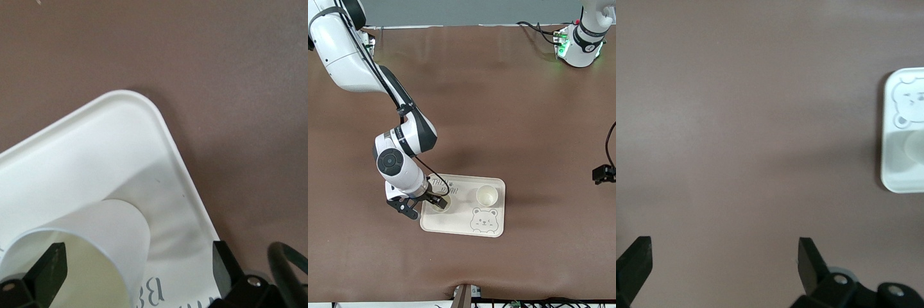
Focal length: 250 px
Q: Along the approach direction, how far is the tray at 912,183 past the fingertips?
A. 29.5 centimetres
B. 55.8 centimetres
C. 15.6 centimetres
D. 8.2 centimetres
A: A
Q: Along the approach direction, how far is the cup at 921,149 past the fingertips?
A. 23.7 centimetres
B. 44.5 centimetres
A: A
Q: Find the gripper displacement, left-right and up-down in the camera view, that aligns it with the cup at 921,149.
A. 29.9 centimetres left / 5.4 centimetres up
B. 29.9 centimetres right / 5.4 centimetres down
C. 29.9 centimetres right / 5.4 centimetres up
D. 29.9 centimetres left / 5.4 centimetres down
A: C
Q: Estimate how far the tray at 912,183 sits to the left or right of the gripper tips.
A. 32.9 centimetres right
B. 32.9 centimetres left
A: A
